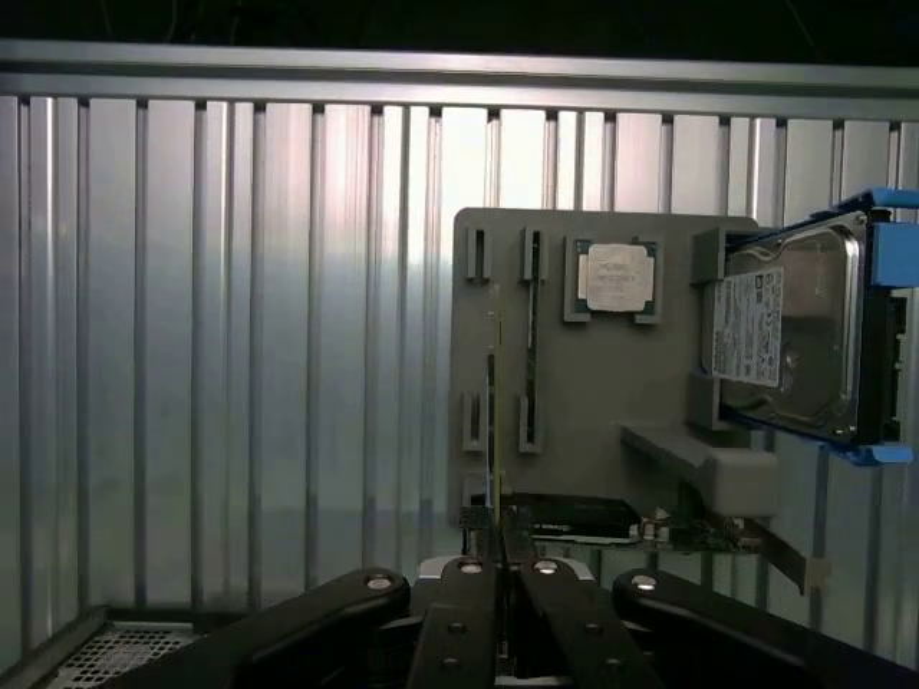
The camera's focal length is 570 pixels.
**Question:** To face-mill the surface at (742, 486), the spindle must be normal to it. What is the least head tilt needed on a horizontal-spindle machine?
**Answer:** 88°

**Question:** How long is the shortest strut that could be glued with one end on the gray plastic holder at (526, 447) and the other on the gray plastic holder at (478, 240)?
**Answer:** 0.08 m

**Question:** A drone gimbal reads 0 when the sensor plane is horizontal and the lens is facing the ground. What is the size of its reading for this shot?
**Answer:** 1°

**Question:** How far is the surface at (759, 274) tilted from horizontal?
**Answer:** 89°

